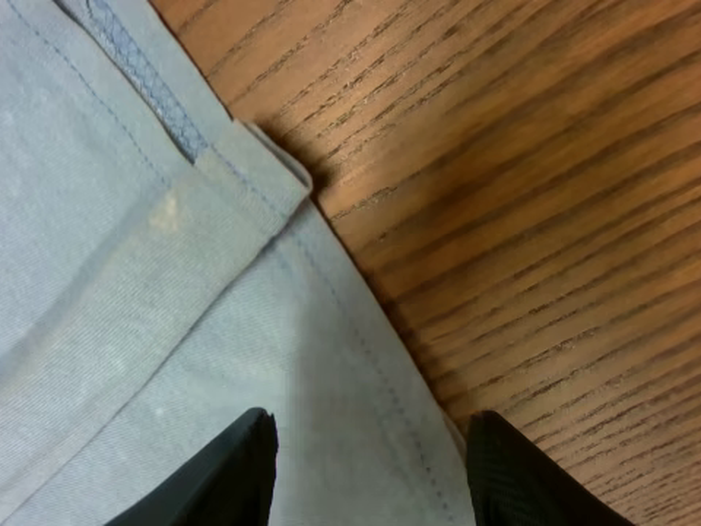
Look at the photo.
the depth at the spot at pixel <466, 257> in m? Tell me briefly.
0.119 m or so.
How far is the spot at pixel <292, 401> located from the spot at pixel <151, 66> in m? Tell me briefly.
approx 0.096 m
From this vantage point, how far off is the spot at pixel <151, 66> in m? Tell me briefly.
0.118 m or so.
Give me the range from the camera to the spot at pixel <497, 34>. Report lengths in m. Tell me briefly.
Maybe 0.105 m.
